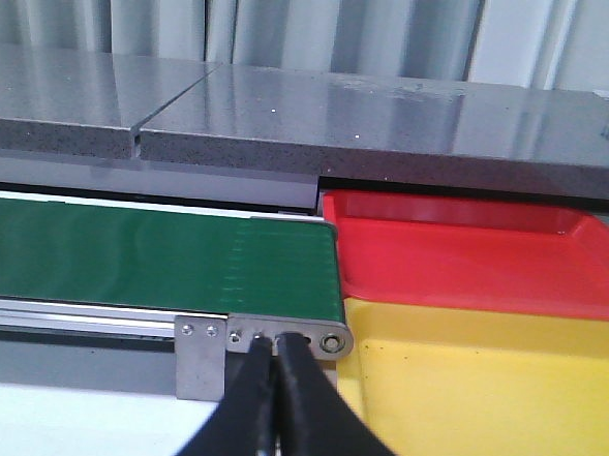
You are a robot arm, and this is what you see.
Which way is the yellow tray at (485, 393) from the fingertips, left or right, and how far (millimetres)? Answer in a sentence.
The left-right offset of the yellow tray at (485, 393) with respect to the end effector is 147 mm to the right.
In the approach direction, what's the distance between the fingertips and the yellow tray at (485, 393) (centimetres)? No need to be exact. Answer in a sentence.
Ignoring sideways offset, the yellow tray at (485, 393) is ahead of the fingertips along the tool axis by 21 cm.
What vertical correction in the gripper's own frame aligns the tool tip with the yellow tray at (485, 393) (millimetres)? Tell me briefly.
The gripper should go 164 mm down.
